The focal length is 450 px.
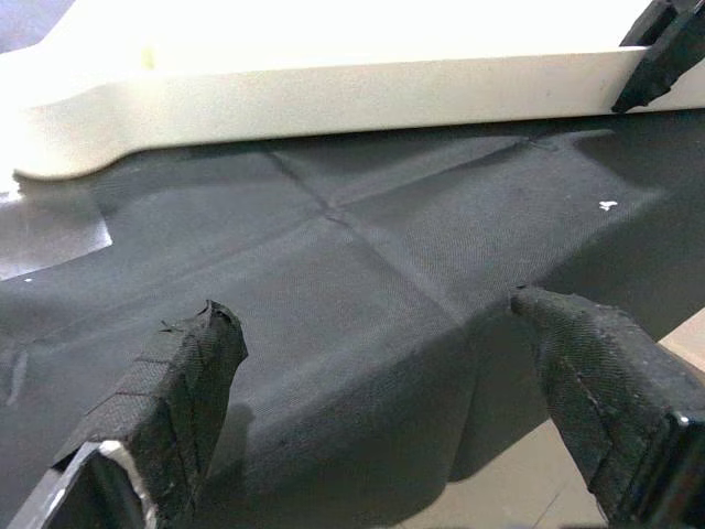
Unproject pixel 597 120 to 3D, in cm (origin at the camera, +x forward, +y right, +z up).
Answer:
(24.6, 13.2, 7.9)

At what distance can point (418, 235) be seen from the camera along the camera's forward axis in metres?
0.18

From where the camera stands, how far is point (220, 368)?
89 millimetres

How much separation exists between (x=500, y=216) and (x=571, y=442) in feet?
0.40

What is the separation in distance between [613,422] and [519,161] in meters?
0.17

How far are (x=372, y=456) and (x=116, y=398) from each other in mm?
100

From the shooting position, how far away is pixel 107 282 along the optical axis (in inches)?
6.08

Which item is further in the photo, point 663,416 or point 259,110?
point 259,110

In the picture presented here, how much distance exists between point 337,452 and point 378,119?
0.492 ft

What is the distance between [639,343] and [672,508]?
23mm

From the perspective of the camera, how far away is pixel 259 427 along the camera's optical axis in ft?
0.41

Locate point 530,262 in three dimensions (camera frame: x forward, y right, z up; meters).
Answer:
(0.175, 0.067, 0.000)

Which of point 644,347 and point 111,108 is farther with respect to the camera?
point 111,108

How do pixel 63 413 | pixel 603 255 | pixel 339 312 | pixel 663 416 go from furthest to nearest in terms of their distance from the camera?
pixel 603 255 → pixel 339 312 → pixel 63 413 → pixel 663 416

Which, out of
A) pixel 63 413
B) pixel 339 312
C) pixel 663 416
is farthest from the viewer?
pixel 339 312

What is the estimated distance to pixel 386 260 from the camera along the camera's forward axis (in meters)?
0.17

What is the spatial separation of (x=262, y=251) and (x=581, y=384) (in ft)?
0.40

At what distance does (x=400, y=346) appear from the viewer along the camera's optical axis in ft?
0.49

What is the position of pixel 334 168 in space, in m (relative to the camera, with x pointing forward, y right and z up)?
(0.205, -0.011, 0.044)

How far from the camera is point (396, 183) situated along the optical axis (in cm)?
19.9

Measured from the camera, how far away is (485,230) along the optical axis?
0.18 metres

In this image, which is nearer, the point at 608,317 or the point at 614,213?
the point at 608,317

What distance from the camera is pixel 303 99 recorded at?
0.20m
